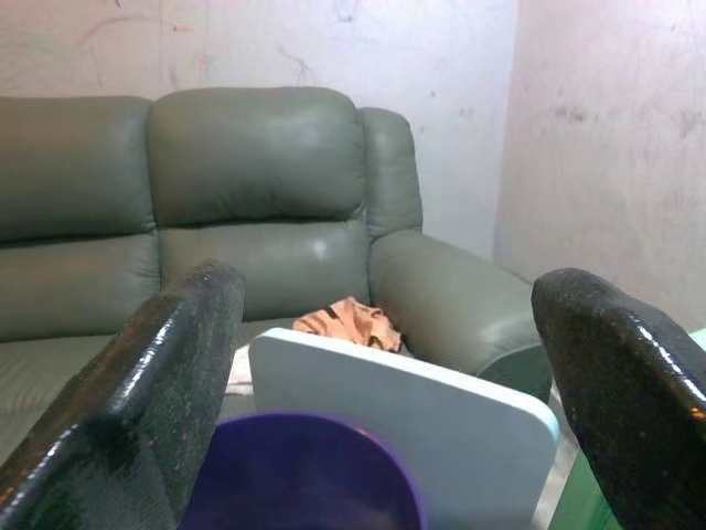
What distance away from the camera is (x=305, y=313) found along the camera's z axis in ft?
3.625

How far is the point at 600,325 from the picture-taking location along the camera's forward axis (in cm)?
7.3

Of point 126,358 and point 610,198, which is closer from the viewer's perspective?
point 126,358

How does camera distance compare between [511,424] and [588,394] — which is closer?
[588,394]

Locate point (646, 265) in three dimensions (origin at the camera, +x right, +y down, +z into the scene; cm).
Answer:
(62.3, 1.1, 95.1)

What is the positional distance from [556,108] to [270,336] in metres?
1.043

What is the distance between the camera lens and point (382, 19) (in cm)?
132.0

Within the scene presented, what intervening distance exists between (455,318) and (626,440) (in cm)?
76.6

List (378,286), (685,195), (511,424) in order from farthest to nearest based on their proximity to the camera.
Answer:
(378,286), (685,195), (511,424)

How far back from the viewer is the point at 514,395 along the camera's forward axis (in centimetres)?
45.5

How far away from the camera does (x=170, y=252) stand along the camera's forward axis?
110.3cm

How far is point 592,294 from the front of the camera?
0.263 feet

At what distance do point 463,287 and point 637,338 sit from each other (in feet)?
2.698

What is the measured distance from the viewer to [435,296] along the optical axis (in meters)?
0.881

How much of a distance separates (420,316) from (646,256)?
510mm

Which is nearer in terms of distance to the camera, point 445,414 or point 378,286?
point 445,414

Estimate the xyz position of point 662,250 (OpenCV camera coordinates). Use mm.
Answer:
(631, -21, 915)

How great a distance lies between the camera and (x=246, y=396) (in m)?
0.793

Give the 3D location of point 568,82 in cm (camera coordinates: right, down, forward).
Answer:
(55.8, -46.2, 116.2)

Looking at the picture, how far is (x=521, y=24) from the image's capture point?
1.356 metres

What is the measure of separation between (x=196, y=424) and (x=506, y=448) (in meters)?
0.456

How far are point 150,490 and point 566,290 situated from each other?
78mm

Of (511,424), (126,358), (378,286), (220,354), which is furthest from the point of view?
(378,286)
